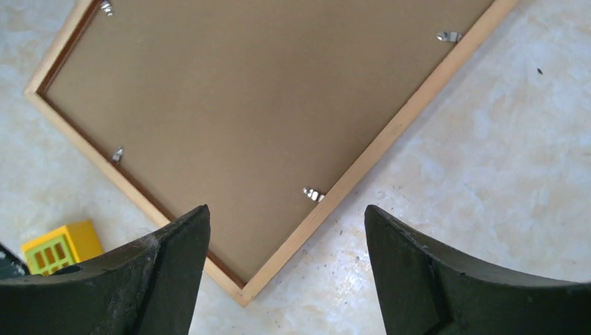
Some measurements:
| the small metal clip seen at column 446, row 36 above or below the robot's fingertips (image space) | above |
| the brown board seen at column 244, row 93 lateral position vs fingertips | left 45 mm |
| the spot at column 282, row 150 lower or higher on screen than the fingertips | higher |
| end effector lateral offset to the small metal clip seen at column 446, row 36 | right 133 mm |
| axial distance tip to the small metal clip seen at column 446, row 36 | 170 mm |
